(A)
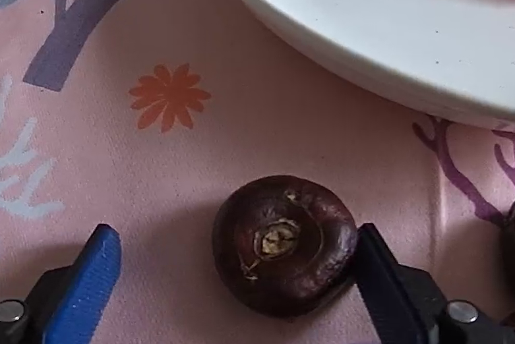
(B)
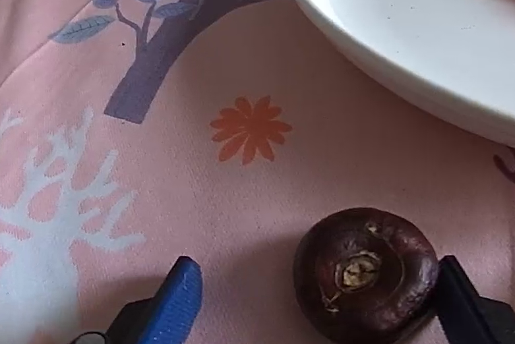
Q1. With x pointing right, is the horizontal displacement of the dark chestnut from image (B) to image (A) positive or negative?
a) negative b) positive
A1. a) negative

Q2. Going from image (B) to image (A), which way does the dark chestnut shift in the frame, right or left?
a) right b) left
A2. b) left

